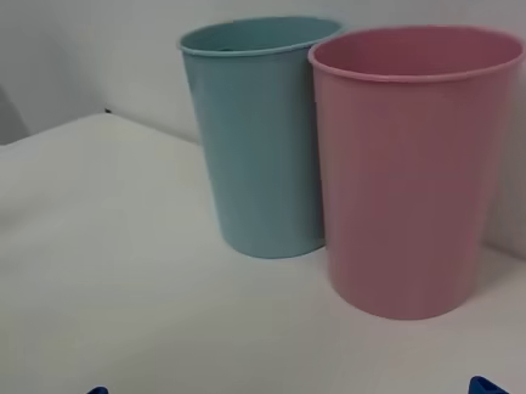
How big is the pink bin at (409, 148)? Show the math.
Actual size ≈ 26.1 cm
Edge pixels: (416, 26), (427, 317)
Size in pixels = √((427 - 416)² + (317 - 26)²) = 291 px
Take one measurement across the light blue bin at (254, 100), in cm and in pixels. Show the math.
Actual size ≈ 26.1 cm
Edge pixels: (259, 18), (259, 255)
Size in pixels = 255 - 18 = 237 px
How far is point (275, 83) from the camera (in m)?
0.413
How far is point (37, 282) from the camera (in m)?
0.533
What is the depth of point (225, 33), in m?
0.517
